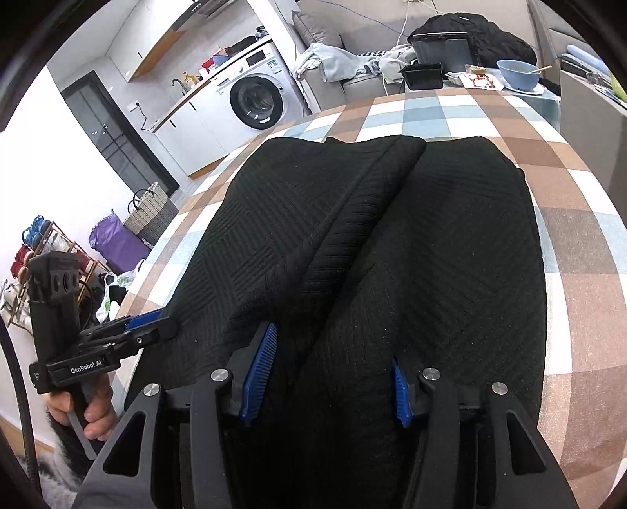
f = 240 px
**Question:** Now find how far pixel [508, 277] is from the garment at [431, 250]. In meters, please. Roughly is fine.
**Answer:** around 0.05 m

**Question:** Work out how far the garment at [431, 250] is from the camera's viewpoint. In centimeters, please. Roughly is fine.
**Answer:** around 14 cm

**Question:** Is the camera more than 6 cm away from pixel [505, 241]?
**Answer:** yes

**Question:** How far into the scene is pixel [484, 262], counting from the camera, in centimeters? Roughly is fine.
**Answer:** around 12 cm

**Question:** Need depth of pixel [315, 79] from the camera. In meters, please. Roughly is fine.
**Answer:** around 1.20 m

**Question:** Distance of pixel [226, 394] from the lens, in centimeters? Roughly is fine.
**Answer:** around 7 cm

